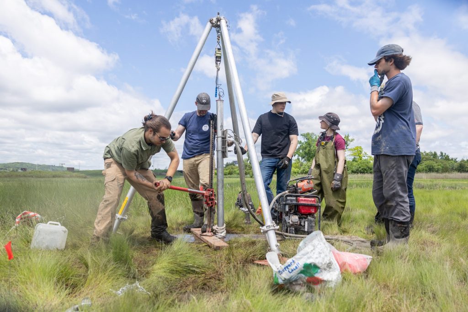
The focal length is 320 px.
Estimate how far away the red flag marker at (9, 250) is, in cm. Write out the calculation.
Opposite edges: (7, 242), (10, 260)
Real span parallel to the image plane ≈ 16.5 cm
Span in the image = √((10 − 7)² + (260 − 242)²) = 18 px
Distance = focal length × real span / span in the image = 320 × 16.5 / 18 = 293.3 cm
